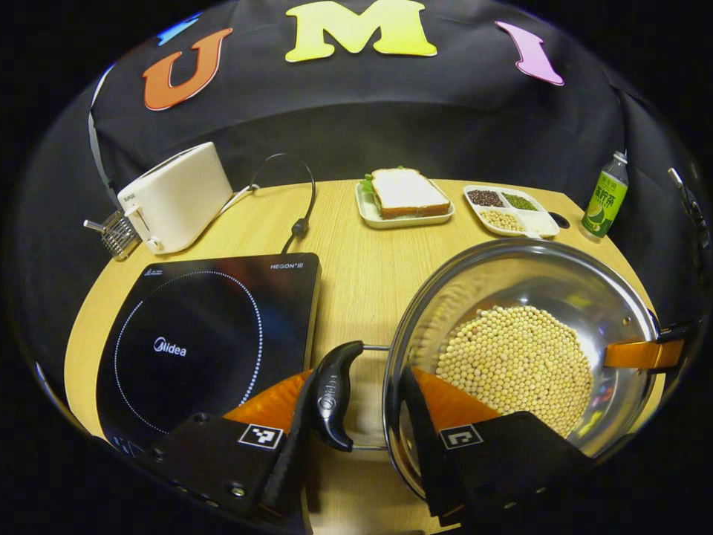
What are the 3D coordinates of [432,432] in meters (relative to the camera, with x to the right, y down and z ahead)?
(0.028, 0.071, 0.065)

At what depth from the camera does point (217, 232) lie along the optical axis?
0.37 meters

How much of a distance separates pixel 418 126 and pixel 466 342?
508mm

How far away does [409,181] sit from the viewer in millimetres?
350

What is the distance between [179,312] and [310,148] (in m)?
0.47

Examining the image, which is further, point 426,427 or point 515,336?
point 515,336

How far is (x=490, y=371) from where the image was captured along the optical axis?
156mm

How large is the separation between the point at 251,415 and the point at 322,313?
154 mm

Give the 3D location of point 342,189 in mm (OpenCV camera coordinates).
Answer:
(-28, -170, 436)

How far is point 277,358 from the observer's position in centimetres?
15.0

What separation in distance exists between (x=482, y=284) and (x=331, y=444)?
18.3cm

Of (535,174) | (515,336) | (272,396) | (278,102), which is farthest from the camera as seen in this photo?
(535,174)

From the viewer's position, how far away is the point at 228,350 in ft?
0.50

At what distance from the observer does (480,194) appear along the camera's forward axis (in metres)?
0.34

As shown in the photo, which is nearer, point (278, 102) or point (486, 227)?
point (486, 227)

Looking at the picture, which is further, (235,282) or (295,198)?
(295,198)

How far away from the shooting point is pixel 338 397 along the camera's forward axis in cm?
10.7

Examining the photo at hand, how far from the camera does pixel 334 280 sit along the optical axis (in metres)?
0.26

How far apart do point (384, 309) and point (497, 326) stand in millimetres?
112

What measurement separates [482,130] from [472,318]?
1.713 feet

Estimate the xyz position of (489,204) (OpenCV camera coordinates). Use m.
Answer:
(0.204, -0.113, 0.316)

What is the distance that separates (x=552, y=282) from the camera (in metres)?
0.18

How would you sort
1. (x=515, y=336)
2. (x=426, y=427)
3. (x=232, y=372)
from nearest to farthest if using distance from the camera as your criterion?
1. (x=426, y=427)
2. (x=232, y=372)
3. (x=515, y=336)
